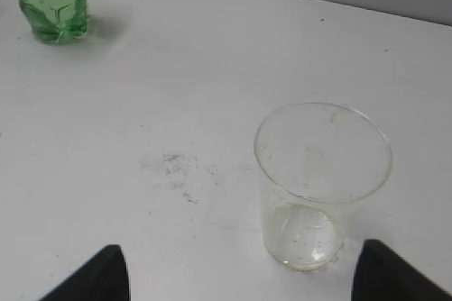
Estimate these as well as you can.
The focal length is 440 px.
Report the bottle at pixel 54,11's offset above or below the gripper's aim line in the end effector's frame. Up by 2.0 inches.
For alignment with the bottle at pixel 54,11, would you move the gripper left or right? left
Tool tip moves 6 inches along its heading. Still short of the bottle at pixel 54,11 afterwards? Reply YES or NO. YES.
